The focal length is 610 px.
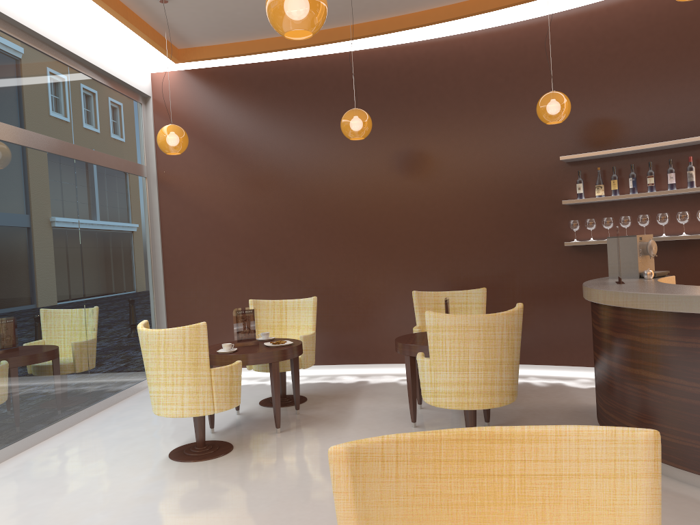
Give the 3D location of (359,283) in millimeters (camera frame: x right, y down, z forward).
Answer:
(117, 247, 7186)

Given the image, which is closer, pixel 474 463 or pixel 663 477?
pixel 474 463

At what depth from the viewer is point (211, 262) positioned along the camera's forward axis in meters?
7.47

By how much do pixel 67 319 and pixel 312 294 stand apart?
2.75 metres

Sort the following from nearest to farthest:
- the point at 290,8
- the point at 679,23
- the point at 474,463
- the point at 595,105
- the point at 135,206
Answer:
1. the point at 474,463
2. the point at 290,8
3. the point at 679,23
4. the point at 595,105
5. the point at 135,206

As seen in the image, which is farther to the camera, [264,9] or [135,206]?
[135,206]

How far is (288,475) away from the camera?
3.99 meters

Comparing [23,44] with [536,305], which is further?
[536,305]

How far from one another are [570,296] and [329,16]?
13.0 feet

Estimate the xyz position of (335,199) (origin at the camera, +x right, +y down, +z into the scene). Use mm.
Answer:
(-167, -753, 7217)

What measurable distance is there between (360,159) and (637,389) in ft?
14.0

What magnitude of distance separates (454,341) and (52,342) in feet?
11.8

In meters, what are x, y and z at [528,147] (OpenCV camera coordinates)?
(1.91, -1.24, 6.51)

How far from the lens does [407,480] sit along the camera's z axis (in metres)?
1.45

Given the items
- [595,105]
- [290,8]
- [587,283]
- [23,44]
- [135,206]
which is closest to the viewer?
[290,8]

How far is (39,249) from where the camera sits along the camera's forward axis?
5238 mm

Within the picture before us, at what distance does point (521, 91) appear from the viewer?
652 centimetres

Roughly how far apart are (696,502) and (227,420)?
145 inches

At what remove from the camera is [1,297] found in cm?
474

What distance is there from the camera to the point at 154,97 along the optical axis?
7499 mm

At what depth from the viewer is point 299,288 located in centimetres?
733

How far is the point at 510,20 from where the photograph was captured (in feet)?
21.8

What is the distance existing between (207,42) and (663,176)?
17.0 ft
